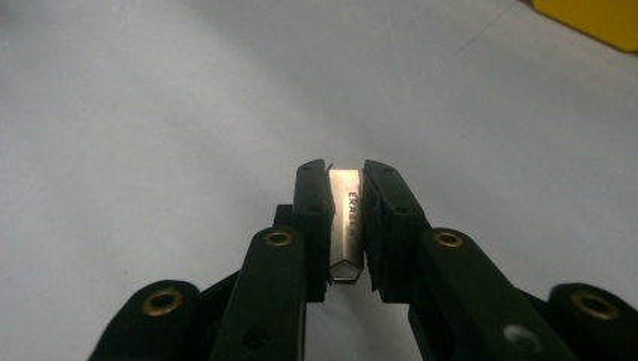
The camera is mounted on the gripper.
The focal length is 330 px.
(1) What's the camera depth reading for the small pale eraser at pixel [346, 226]? A rough figure will do.
Solution: Around 89 mm.
(2) Say whether the surface at [280, 179] sits closer to the lens than the surface at [534, 26] does.
Solution: yes
(3) Which one is closer to the lens, the surface at [440, 178] or the surface at [318, 51], in this image?
Solution: The surface at [440, 178] is closest.
(4) I'd like to know the distance between the surface at [534, 26] and the small pale eraser at pixel [346, 226]. A rough figure will do.
Solution: About 166 mm.
(5) Answer this for the image: the surface at [23, 20] closer to the camera than the surface at [476, 200]?
Solution: no
